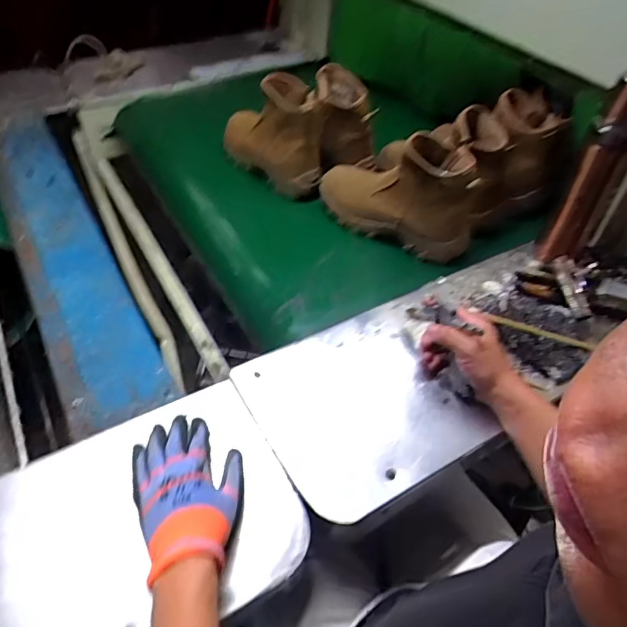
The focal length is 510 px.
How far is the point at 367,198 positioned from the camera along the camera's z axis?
83.3 centimetres

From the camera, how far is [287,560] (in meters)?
0.492

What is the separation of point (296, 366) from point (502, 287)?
0.332 meters

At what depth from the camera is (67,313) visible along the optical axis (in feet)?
2.364

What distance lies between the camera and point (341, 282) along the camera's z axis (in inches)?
34.05

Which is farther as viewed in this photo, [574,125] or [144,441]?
[574,125]

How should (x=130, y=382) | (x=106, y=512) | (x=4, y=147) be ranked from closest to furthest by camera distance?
(x=106, y=512) → (x=130, y=382) → (x=4, y=147)

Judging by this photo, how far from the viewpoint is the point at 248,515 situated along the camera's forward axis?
0.588 m

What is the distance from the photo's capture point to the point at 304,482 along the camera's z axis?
58.5 centimetres

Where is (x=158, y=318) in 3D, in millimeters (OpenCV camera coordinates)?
(-245, 7, 795)

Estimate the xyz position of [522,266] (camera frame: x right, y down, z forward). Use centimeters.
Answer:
(33.0, -7.4, 79.6)

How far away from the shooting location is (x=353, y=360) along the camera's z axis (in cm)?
67.8

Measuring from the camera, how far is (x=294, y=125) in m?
0.852

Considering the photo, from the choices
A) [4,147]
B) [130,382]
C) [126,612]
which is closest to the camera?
[126,612]

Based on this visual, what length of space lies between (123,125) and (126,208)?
9.82 inches

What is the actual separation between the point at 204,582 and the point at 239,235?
625 millimetres

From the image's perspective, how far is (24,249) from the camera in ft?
2.656

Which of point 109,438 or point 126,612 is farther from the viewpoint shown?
point 109,438

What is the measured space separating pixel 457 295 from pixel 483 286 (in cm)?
4.3

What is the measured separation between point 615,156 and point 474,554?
530 millimetres

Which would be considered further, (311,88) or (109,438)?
(311,88)

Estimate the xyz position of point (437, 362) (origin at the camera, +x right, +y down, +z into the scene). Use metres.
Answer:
(0.156, 0.062, 0.636)

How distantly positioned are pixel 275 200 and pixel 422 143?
30.2 centimetres
